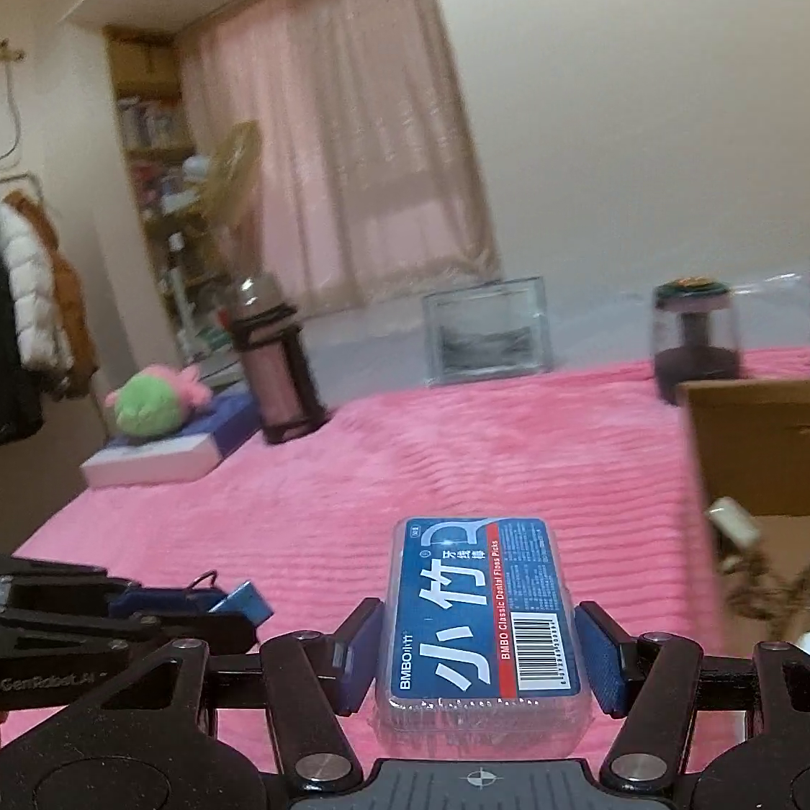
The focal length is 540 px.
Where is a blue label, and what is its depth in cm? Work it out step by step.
Pixel: (482, 619)
Edges: (397, 608), (565, 608)
Apparent size = 565 − 397 = 168 px
Real size ≈ 4.3 cm
Distance from the camera = focal length × real size ÷ apparent size = 540 × 4.3 ÷ 168 = 13.8 cm
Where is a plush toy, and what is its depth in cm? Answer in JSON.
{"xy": [151, 410], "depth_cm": 85.4}
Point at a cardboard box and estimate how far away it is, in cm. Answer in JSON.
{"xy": [806, 432], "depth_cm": 38.2}
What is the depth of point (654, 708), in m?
0.071
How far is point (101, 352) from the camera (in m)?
1.659
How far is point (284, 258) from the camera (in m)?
2.210
